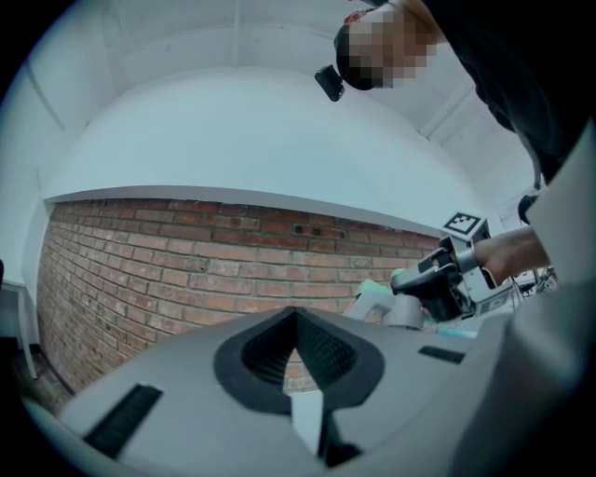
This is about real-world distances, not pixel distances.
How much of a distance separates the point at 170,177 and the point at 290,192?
0.41 metres

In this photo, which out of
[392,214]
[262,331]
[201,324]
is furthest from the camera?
[392,214]

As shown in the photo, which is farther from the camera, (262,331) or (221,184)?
(221,184)

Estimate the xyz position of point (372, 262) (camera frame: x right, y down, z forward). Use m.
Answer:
(0.339, 0.105, 0.572)

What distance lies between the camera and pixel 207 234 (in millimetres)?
467

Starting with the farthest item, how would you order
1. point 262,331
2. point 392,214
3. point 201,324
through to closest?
1. point 392,214
2. point 201,324
3. point 262,331

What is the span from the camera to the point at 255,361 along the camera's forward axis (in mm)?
53

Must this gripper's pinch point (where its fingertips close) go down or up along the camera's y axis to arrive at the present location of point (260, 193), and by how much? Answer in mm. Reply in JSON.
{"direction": "up", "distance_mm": 194}

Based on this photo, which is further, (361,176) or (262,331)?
(361,176)

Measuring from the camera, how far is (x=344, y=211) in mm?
501

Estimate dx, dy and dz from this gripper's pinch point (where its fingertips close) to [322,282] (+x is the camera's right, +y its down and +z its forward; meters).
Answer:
(0.089, 0.110, 0.391)

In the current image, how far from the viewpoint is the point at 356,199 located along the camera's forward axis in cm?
47.4

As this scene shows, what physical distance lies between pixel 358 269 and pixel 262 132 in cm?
69.4

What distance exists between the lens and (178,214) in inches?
18.09

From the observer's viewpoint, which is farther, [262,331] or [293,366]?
[293,366]

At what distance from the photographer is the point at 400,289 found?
0.618ft

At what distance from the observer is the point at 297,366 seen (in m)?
0.39

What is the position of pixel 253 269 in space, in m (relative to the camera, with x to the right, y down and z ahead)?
(-0.147, 0.107, 0.466)

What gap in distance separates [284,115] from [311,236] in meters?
0.62

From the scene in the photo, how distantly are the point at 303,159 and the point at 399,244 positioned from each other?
2.068 ft

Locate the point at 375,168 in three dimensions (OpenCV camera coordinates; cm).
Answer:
(37.5, -33.4, 57.1)

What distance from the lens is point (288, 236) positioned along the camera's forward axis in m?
0.53

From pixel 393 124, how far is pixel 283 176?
1318 millimetres

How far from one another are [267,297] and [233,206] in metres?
0.37

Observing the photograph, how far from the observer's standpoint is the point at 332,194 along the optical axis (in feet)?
1.50

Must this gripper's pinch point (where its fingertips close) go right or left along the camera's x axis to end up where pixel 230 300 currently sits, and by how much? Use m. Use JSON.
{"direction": "left", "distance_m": 0.226}

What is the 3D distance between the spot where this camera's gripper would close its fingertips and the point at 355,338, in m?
0.06
